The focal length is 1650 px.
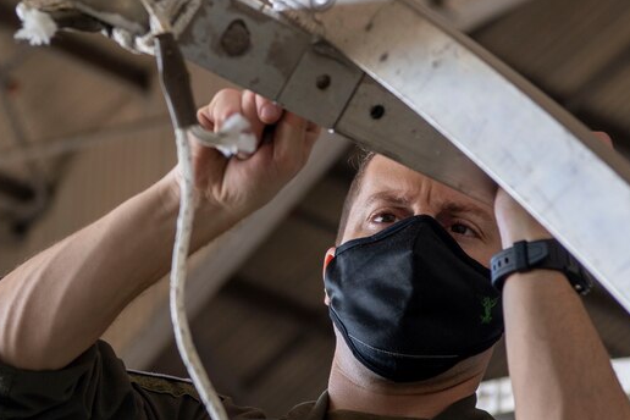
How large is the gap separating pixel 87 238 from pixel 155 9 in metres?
0.83

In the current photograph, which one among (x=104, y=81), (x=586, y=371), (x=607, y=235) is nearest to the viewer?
(x=607, y=235)

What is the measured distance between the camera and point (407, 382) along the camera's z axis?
140 inches

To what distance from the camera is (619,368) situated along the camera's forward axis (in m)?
5.12

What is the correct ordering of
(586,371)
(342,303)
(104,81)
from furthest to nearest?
1. (104,81)
2. (342,303)
3. (586,371)

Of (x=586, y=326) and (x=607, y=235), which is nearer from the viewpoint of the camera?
(x=607, y=235)

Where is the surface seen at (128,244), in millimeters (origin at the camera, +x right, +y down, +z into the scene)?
(-352, 66, 3118)

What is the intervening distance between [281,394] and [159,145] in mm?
3601

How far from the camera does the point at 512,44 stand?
41.8ft

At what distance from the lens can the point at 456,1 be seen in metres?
10.3

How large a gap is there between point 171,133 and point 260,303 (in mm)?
2480

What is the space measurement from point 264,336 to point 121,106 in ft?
8.47

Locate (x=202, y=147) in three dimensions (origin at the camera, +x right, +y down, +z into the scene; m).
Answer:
(-0.21, -0.12, 3.02)

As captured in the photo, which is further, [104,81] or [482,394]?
[104,81]

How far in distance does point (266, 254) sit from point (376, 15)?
37.5 feet

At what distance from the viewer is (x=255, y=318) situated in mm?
14475

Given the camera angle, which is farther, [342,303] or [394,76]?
[342,303]

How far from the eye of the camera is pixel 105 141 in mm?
12697

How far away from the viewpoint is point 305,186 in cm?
1190

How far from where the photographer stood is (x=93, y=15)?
244cm

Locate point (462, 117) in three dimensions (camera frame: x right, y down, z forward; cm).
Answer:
(21, -13, 240)

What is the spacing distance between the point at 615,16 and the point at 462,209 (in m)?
9.24

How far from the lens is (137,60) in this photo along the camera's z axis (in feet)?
43.0
